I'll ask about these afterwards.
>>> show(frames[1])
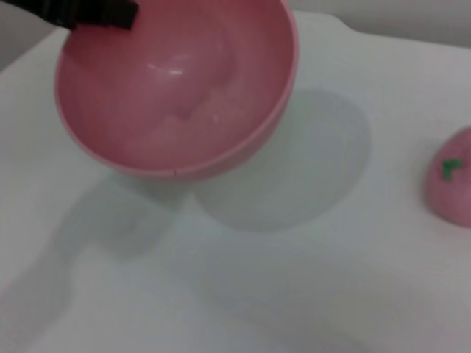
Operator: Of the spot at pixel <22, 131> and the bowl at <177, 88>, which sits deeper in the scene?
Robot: The spot at pixel <22, 131>.
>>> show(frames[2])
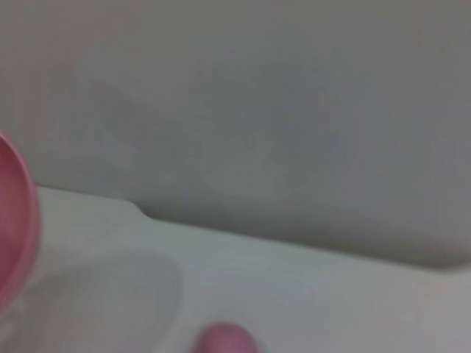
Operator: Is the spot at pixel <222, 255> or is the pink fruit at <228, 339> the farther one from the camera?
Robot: The spot at pixel <222, 255>.
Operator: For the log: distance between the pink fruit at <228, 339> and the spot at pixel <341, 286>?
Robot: 0.130m.
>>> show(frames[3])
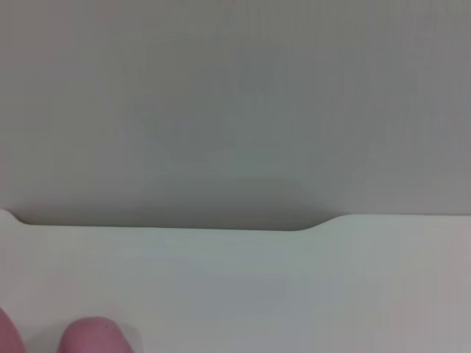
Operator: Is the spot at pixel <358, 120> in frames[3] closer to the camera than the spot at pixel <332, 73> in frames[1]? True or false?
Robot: True.
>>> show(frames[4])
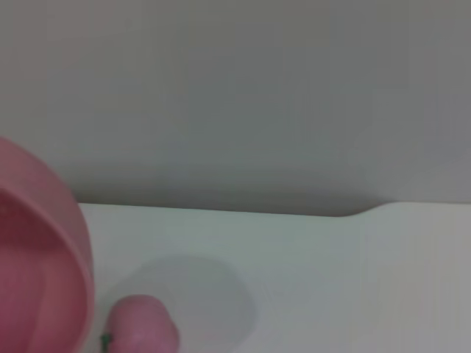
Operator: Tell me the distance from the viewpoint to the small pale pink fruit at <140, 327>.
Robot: 0.326m.
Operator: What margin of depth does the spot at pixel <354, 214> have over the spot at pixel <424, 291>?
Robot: 0.097m.
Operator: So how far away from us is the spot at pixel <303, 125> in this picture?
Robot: 0.390m.
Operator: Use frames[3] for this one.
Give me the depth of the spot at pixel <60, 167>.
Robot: 0.478m.
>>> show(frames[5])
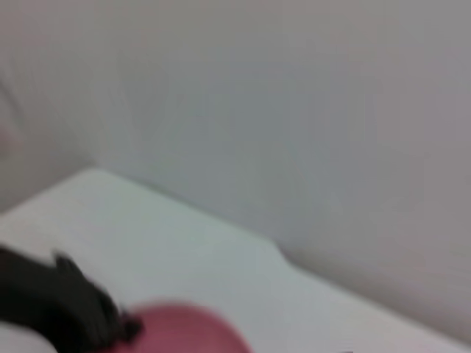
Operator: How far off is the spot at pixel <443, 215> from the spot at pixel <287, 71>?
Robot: 0.206m.
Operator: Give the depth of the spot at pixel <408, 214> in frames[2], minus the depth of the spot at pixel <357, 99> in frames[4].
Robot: 0.057m.
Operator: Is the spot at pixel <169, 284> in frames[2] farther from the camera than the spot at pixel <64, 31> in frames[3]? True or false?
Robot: True.
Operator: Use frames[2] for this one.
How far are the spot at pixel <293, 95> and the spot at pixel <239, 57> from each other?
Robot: 0.056m.
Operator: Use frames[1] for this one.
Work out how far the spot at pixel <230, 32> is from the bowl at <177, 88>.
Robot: 0.062m.
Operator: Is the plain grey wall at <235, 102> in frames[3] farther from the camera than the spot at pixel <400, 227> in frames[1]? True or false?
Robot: True.
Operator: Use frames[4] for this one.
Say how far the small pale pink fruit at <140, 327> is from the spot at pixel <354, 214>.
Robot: 0.241m.
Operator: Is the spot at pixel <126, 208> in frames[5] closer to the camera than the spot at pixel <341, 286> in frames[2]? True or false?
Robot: False.
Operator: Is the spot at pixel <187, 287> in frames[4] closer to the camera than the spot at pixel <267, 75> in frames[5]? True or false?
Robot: True.
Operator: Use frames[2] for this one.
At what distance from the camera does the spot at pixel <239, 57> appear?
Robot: 0.379m.
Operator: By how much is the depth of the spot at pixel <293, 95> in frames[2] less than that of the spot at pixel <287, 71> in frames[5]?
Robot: 0.079m.
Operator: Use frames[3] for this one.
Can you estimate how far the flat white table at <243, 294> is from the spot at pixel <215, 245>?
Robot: 0.068m.
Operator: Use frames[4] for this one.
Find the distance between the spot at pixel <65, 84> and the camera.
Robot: 0.428m.
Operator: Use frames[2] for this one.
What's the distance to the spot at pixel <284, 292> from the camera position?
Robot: 0.413m.
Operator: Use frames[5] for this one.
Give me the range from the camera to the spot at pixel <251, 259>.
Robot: 0.565m.
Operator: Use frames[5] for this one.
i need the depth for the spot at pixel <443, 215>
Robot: 0.421m.
